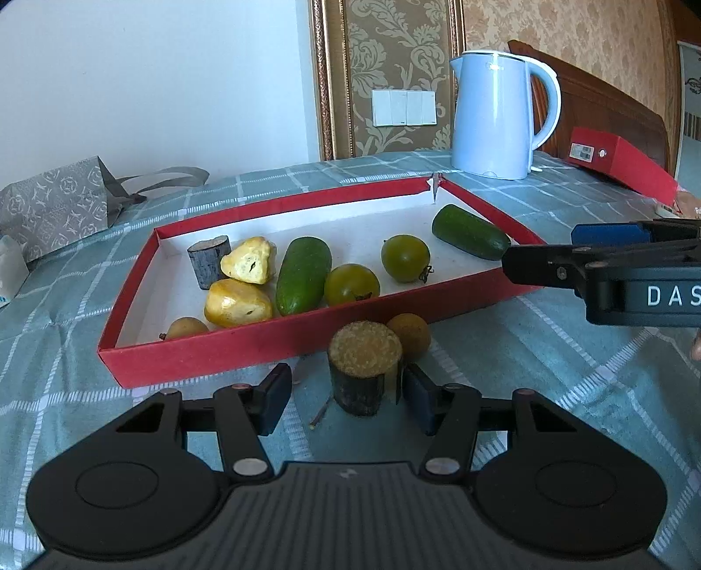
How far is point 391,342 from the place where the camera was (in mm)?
145

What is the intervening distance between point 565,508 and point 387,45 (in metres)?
0.817

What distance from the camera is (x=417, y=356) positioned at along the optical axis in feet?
0.540

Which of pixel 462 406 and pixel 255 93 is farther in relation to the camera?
pixel 255 93

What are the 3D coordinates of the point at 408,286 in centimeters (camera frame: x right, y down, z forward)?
(4.4, -0.4, 23.6)

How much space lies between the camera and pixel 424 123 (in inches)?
28.45

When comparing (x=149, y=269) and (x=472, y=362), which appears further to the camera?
(x=149, y=269)

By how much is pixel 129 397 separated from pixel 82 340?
0.095 meters

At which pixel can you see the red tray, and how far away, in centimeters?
(263, 347), 17.0 centimeters

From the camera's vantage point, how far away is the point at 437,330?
7.83 inches

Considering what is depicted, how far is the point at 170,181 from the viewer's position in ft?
1.700

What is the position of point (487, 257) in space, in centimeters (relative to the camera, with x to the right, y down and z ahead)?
(11.6, -2.8, 25.4)

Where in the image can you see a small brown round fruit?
(409,333)

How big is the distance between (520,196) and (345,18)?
0.528m

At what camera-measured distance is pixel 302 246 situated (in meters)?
0.224

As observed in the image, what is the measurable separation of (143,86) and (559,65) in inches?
49.60

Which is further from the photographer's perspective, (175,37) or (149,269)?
(175,37)

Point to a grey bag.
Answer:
[56, 210]

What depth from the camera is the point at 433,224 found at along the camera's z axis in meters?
0.282

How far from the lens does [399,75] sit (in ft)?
2.097

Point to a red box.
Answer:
(621,162)
